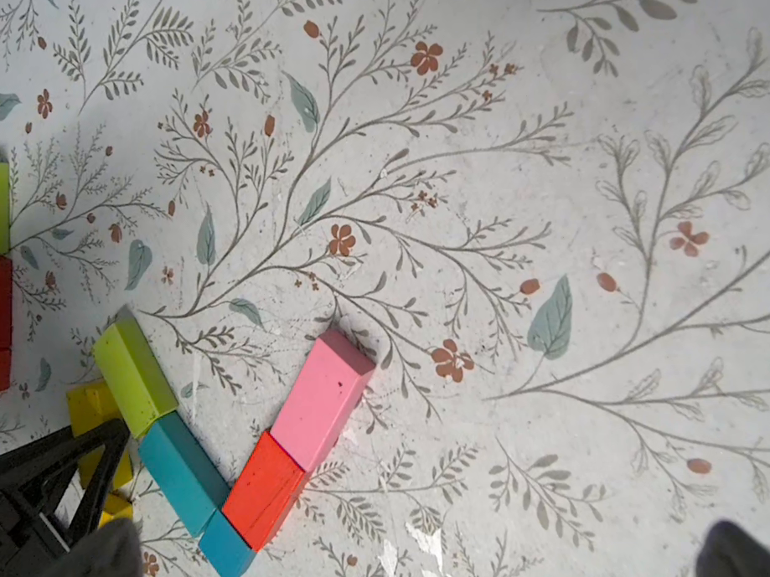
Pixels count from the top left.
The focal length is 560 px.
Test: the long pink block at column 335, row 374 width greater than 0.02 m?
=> yes
